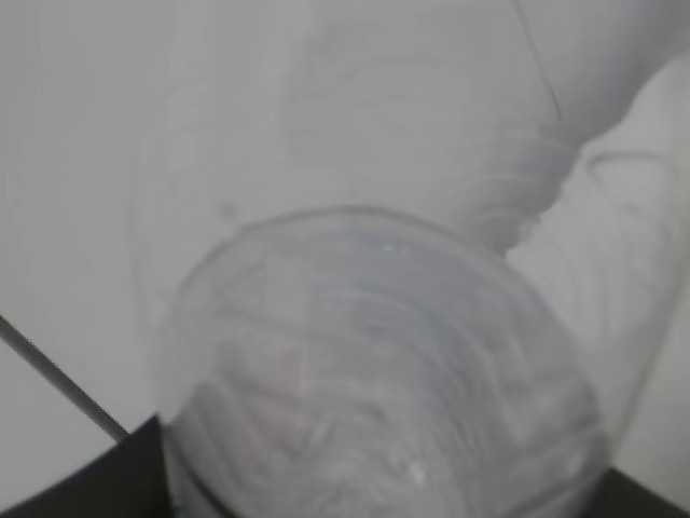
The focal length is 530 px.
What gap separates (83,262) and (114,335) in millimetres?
45

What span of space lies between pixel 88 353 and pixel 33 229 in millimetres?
75

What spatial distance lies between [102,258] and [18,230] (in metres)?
0.042

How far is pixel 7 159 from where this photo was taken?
10.45 inches

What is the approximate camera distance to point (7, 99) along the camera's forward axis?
0.258 m

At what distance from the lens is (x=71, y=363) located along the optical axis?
0.300m

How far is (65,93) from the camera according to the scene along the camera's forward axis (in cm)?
26.4

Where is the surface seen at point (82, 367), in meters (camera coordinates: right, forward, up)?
(-0.150, 0.302, -0.070)

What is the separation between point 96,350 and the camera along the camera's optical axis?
0.301 metres

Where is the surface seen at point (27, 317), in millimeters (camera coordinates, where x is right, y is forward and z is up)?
(-170, 284, -39)

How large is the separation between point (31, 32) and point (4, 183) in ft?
0.246

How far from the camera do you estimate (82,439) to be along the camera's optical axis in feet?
1.031

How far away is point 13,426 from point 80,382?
4.1 cm

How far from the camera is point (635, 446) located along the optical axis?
23.6 cm

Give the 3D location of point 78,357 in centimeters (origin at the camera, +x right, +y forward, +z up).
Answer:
(-15.2, 30.0, -6.4)

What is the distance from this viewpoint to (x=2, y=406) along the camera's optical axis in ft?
0.954

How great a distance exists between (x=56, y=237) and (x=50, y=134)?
5.3cm

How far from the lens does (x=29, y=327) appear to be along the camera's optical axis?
285mm
